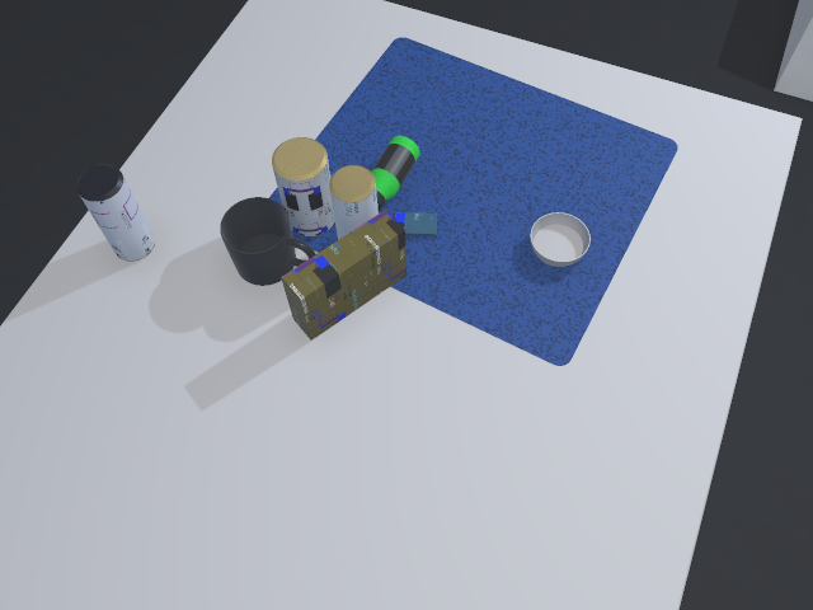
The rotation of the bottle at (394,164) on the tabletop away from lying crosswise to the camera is 64°.
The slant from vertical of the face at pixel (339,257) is 90°.
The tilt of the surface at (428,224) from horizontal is 0°.
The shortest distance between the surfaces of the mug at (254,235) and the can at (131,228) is 4 inches.
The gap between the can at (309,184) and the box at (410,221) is 3 inches.
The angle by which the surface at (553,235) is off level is 0°.
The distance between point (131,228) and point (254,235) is 6 inches.
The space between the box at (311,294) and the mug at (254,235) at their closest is 1 inch.
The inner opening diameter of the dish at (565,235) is 3 inches.
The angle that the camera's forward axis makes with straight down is 29°.
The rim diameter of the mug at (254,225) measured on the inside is 3 inches.
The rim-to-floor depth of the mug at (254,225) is 3 inches.
